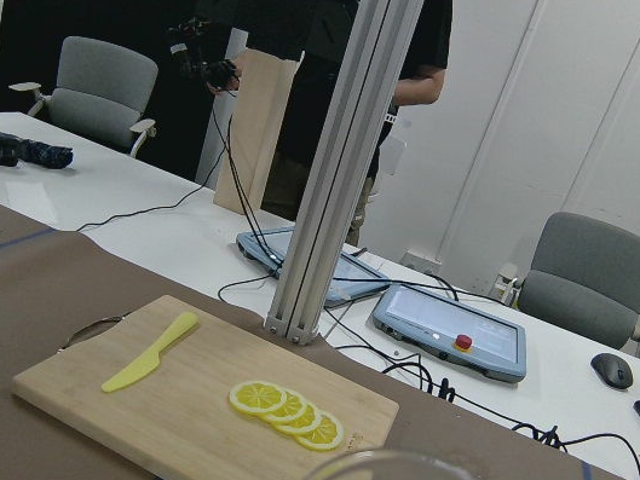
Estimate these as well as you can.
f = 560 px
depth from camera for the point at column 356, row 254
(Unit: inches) About 52.6 in.
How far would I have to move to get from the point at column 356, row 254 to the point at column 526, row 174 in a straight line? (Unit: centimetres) About 140.2 cm.
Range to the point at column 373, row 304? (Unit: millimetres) About 1159 mm.
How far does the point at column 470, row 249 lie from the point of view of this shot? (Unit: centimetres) About 259.9 cm.
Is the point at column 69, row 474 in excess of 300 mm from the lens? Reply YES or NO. YES.
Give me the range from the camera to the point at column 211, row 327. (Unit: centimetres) About 68.7 cm.
